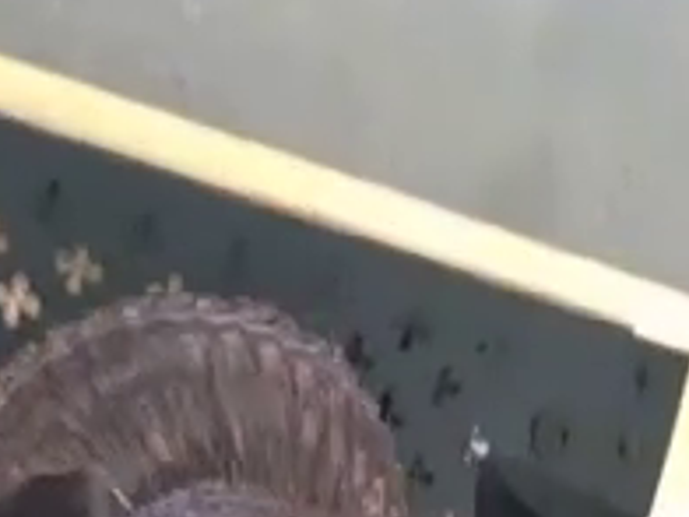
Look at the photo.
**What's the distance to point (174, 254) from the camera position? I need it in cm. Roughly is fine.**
19 centimeters.

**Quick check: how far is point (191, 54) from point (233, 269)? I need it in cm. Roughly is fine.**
98 centimeters.

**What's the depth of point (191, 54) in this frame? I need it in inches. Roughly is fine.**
45 inches.

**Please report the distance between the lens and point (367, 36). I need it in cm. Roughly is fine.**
119 centimeters.

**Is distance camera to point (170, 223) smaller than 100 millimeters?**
No.

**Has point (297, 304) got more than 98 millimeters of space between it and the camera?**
Yes.

